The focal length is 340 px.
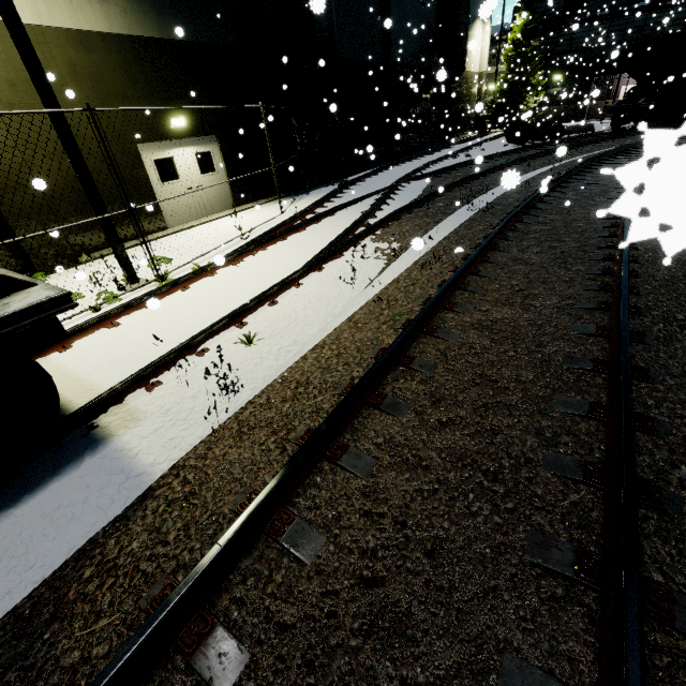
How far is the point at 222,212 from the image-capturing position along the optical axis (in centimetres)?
1294

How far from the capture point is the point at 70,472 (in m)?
3.02

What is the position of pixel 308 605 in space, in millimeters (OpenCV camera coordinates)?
(-206, 1553, 2033)

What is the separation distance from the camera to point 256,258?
24.7 feet

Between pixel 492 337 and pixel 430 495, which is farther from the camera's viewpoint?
pixel 492 337

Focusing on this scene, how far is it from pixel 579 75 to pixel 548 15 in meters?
7.26

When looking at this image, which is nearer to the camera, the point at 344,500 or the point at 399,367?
the point at 344,500

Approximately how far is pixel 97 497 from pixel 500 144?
96.2 ft

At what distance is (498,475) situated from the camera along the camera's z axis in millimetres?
2613

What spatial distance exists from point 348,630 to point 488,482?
4.47 ft

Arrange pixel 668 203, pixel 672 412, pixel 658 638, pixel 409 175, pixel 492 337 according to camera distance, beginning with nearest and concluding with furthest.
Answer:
pixel 668 203 < pixel 658 638 < pixel 672 412 < pixel 492 337 < pixel 409 175

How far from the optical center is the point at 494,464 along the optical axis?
8.84 feet

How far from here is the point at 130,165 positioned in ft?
33.2

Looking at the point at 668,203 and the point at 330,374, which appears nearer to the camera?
the point at 668,203

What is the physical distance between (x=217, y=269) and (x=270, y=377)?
390 centimetres

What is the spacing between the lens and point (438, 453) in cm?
283

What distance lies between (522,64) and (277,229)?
124 ft

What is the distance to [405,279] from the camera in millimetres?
6055

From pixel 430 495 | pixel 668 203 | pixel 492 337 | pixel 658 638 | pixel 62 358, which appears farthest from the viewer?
pixel 62 358

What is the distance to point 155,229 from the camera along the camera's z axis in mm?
11141

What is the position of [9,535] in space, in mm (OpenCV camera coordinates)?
(-2523, 1454, 2592)

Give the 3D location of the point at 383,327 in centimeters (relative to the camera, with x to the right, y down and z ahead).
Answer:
(54, -21, 461)

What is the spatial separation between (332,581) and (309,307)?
3.82 metres
